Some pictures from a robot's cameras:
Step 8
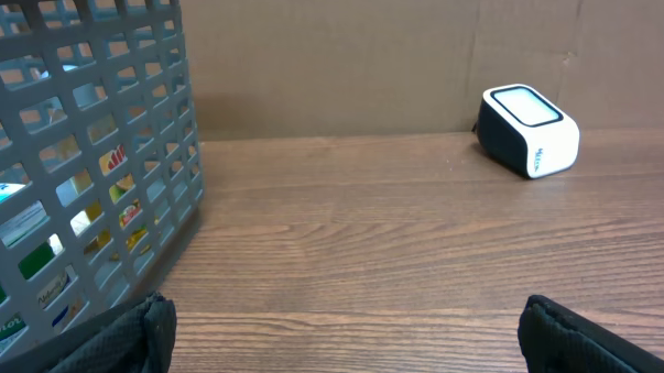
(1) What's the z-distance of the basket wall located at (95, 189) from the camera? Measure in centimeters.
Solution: 23.5
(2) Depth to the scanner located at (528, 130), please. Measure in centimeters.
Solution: 44.2
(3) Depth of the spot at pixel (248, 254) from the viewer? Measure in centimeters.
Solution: 37.3
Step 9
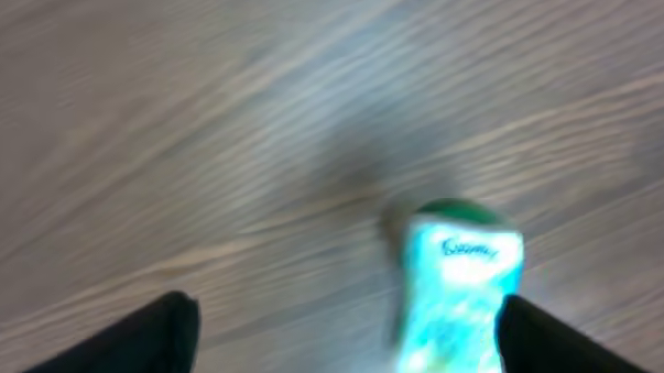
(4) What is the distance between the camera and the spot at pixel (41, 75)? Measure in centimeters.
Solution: 27.4
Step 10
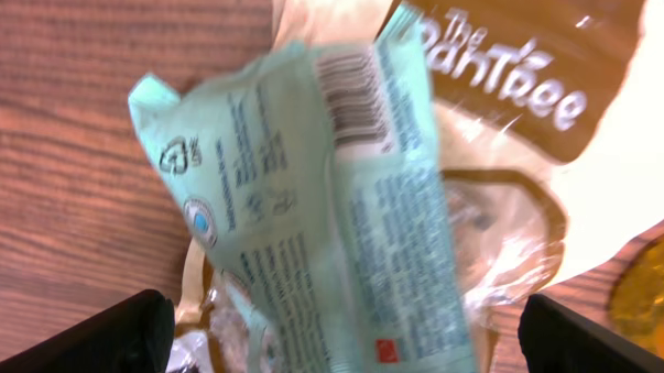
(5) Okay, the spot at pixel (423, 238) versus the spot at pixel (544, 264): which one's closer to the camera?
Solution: spot at pixel (423, 238)
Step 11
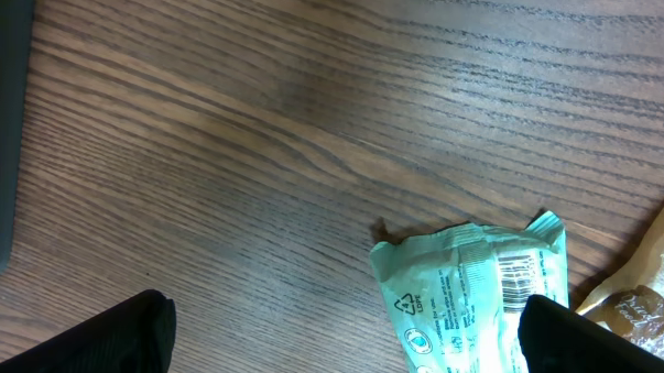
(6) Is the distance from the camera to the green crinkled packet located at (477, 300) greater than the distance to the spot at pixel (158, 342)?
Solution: Yes
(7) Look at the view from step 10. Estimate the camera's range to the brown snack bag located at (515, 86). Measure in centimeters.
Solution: 12.9
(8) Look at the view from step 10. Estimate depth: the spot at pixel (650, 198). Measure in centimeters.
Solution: 13.6
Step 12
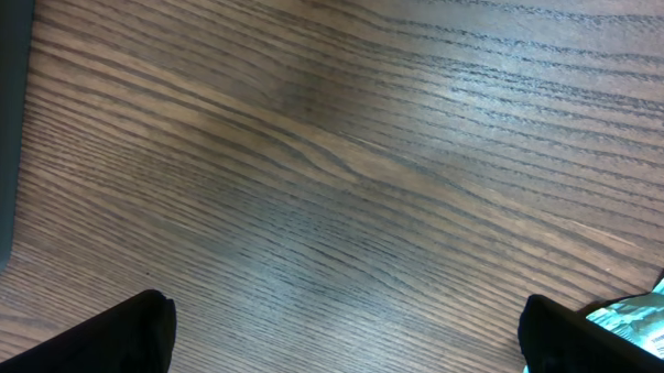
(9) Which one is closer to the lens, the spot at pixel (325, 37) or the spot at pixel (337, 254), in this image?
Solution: spot at pixel (325, 37)
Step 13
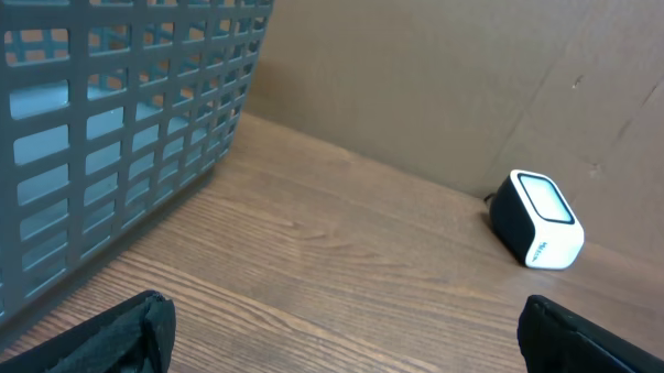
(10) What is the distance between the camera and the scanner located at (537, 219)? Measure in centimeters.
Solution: 45.0
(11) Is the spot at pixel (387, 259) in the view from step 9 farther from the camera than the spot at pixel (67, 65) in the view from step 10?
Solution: Yes
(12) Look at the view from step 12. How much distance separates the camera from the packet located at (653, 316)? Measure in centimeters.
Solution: 16.1
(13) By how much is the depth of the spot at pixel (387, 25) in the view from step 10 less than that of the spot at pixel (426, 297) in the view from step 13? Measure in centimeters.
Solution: 23.9
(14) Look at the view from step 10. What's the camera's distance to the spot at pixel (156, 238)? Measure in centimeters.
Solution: 14.7
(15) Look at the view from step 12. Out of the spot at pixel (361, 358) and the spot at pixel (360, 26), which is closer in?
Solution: spot at pixel (360, 26)
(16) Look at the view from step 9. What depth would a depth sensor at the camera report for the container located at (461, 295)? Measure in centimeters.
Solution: 16.4
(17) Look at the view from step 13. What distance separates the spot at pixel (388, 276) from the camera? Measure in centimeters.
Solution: 37.7
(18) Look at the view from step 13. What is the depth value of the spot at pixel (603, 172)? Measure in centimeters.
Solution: 54.9
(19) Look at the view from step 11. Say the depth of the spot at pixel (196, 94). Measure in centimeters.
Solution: 16.0
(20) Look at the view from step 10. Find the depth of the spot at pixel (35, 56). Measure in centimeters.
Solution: 13.4
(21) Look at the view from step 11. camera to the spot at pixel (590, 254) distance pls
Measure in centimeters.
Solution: 15.5
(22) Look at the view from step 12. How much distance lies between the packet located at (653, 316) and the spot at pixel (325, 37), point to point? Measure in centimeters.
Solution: 19.6
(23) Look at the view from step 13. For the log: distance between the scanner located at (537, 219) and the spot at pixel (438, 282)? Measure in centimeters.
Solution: 17.0
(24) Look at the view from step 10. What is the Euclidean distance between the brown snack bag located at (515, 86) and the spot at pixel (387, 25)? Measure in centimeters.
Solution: 5.2
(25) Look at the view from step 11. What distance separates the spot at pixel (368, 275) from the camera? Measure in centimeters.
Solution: 17.3
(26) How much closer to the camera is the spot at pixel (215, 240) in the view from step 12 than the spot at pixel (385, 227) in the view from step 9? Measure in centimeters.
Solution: 9.2
